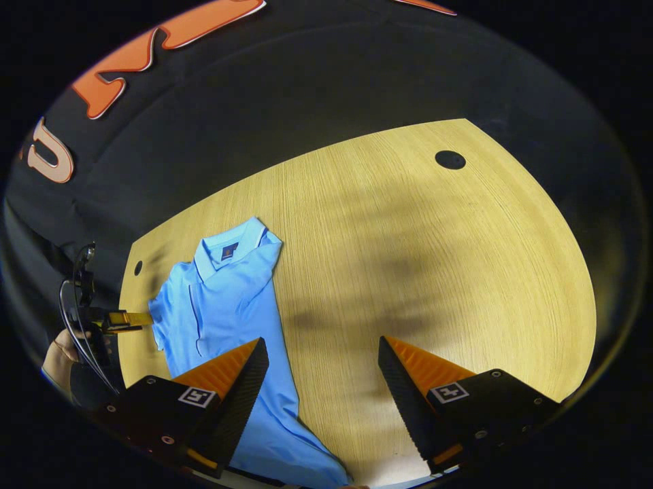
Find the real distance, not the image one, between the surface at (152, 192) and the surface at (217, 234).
Around 250mm.

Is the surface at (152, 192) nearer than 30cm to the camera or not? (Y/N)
N

